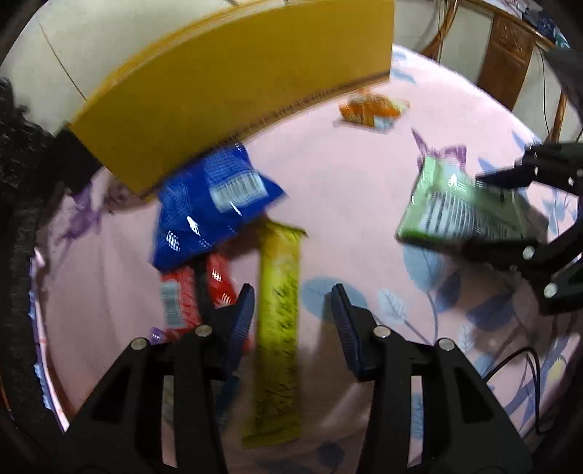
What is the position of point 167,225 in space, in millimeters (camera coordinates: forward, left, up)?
(125, 77, 4)

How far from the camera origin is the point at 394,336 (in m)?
0.07

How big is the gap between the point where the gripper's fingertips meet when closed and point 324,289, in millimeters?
20

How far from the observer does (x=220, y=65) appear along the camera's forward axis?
0.13 m

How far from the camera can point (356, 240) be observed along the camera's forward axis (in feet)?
0.47

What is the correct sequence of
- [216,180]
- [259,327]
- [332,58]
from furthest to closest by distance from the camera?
1. [332,58]
2. [216,180]
3. [259,327]

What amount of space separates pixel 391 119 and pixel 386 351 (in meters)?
0.19

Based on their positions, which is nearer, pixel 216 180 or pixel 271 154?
pixel 216 180

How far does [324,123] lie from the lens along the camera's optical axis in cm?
19.8

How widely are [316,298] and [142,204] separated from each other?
0.19 m

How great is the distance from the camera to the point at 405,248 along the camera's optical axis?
0.440 feet

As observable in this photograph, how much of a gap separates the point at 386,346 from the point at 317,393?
0.07m

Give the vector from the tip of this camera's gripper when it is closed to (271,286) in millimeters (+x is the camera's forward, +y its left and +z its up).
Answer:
(-9, 11, 5)

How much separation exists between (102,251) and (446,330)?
31.1 centimetres

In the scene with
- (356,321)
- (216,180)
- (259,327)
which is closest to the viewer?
(356,321)

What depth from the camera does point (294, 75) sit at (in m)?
0.17

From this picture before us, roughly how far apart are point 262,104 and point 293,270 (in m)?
0.15

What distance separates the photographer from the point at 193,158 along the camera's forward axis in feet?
0.61

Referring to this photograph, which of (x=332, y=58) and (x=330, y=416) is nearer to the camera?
(x=330, y=416)

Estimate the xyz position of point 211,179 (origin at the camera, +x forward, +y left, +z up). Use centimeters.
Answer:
(13.5, 5.1, 3.4)

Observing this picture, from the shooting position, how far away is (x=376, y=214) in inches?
5.84

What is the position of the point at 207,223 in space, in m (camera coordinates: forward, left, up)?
(0.120, 0.047, 0.005)

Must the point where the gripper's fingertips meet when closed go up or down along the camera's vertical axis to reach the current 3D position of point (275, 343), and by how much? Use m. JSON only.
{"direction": "down", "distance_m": 0.023}

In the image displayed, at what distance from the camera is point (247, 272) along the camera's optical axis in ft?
0.48

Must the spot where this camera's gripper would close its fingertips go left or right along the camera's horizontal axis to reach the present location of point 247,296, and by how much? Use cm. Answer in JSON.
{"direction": "left", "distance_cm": 2.1}

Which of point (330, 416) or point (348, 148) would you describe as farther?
point (348, 148)

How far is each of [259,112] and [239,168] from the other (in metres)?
0.08
